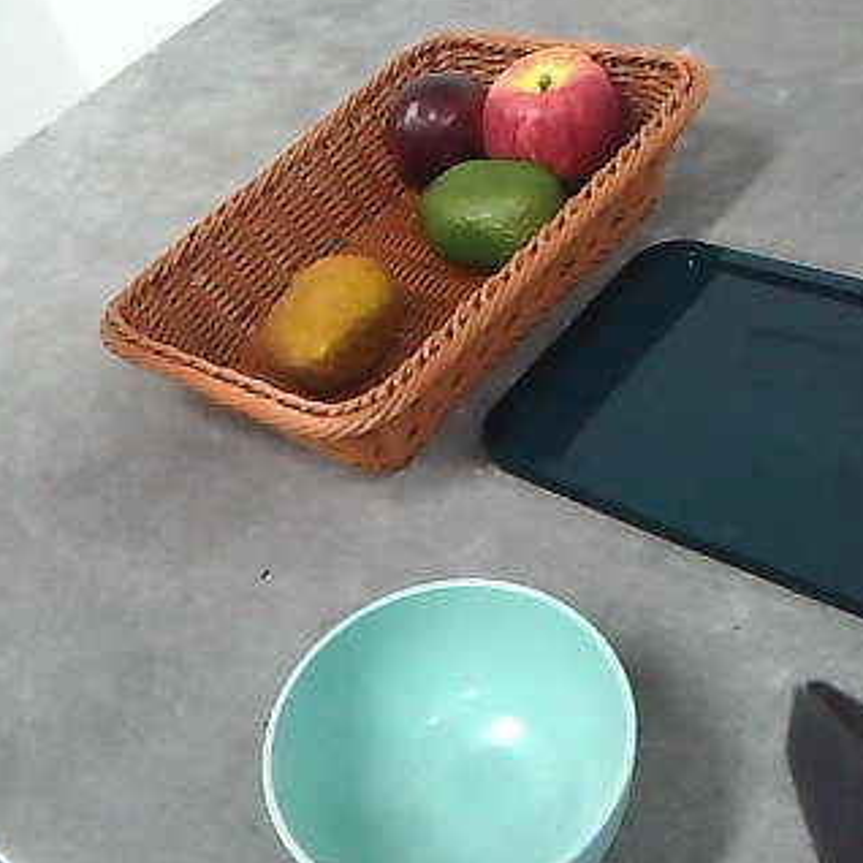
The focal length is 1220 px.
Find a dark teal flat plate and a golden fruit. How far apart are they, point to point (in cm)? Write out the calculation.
Dark teal flat plate: at (858, 451), depth ≈ 48.4 cm
Golden fruit: at (332, 324), depth ≈ 56.1 cm
Difference in the image plane ≈ 21.5 cm
Depth difference = 56.1 - 48.4 = 7.7 cm
Total distance = √(difference in the image plane² + depth difference²) = √(21.5² + 7.7²) = 22.8 cm
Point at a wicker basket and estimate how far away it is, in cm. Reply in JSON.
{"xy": [237, 308], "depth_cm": 64.8}
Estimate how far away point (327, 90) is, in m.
0.84
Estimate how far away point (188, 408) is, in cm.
63.4
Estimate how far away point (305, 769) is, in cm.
41.0
